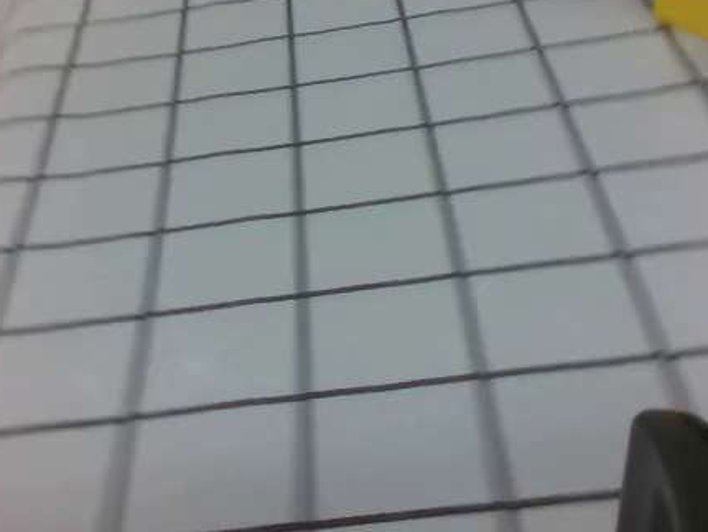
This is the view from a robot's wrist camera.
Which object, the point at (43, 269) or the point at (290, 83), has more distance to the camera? the point at (290, 83)
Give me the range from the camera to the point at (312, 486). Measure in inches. 9.9 in
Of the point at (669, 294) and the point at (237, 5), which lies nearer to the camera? the point at (669, 294)
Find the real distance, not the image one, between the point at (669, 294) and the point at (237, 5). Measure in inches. 9.5 in
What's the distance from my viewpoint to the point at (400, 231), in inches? 12.6 in
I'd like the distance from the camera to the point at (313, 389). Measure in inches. 10.8 in
